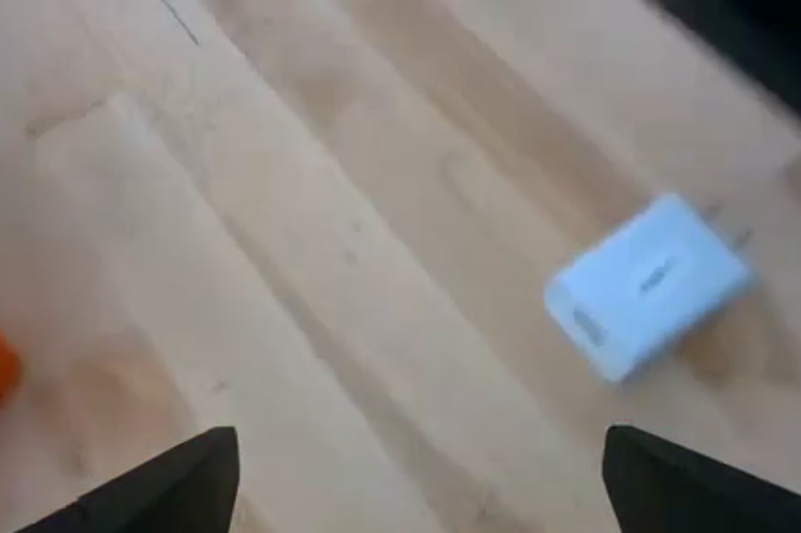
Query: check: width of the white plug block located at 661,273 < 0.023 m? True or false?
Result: false
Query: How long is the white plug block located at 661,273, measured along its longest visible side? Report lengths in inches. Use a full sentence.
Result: At its longest, the white plug block located at 661,273 measures roughly 2.0 in.
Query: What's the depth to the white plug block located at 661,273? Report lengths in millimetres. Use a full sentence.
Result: Seen from the camera, the white plug block located at 661,273 lies at a depth of 170 mm.
